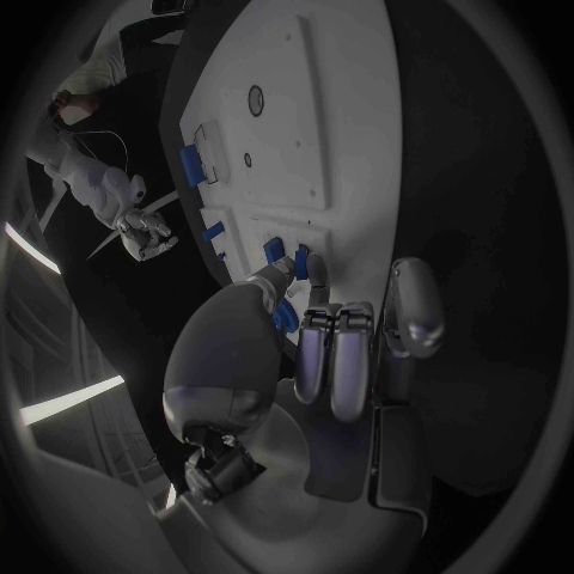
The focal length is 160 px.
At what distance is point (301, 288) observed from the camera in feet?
0.664

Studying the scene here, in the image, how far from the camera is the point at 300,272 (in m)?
0.144

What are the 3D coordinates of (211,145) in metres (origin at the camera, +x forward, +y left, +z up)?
(0.167, 0.102, 0.148)

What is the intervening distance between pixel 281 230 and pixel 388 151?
0.373 ft

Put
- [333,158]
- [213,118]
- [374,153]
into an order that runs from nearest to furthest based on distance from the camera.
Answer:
[374,153]
[333,158]
[213,118]

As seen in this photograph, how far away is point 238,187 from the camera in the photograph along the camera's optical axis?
0.198 meters

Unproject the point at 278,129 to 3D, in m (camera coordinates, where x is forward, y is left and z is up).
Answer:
(0.105, 0.009, 0.099)

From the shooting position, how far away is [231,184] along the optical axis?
0.209m

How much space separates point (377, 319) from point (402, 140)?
0.380 feet

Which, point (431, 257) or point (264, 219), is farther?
point (264, 219)

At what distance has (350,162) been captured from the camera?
0.091 m

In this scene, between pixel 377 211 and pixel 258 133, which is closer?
pixel 377 211

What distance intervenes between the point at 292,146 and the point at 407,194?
0.084m

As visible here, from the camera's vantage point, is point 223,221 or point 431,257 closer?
point 431,257

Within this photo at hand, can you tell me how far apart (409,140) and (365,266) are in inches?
3.12

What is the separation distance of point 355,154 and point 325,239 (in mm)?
58

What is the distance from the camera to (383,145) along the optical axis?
0.071 meters

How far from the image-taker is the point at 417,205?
0.075 meters

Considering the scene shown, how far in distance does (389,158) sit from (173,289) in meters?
1.124

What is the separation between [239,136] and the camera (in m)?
0.138

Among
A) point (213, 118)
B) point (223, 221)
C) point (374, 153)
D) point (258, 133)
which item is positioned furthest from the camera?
point (223, 221)

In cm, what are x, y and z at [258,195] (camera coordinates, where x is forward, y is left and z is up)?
(16.3, 3.3, 7.9)

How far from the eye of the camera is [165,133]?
14.77 inches
